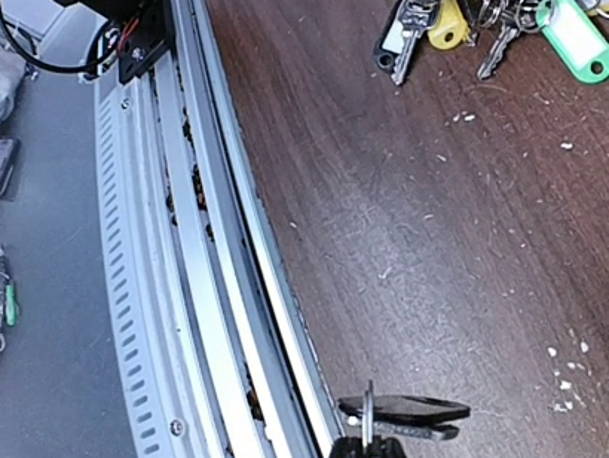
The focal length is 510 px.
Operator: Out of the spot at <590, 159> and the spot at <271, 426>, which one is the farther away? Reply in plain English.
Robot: The spot at <271, 426> is farther.
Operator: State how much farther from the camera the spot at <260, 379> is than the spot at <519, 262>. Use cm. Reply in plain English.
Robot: I'd say 6.8 cm.
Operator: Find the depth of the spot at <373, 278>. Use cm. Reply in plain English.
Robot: 23.9 cm, roughly.
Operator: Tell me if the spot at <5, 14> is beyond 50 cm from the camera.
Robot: Yes.
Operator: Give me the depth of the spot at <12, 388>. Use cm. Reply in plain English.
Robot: Depth: 44.8 cm.
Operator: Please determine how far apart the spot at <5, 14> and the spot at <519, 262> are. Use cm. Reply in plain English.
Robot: 74.3 cm or so.
